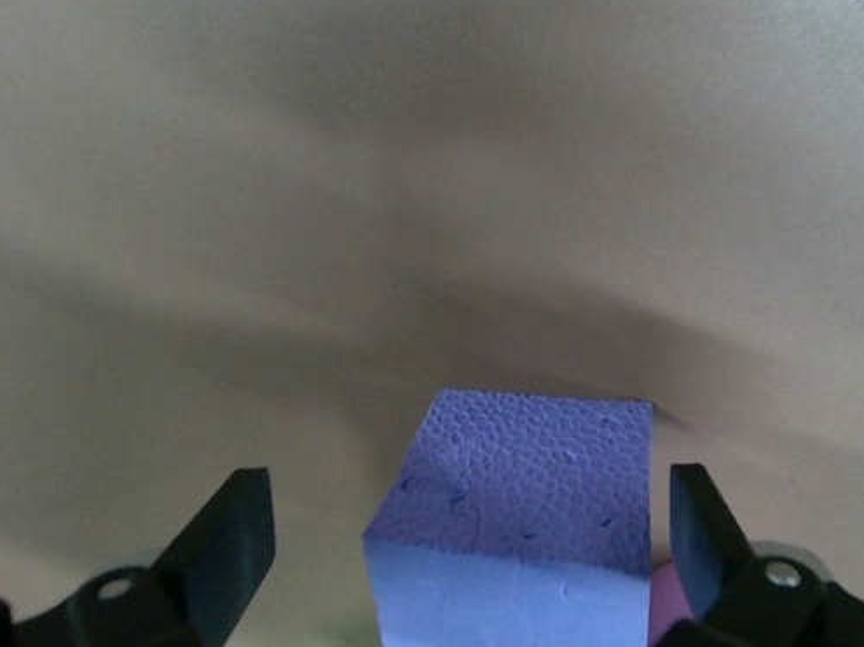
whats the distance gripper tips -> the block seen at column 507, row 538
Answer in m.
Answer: 0.030 m
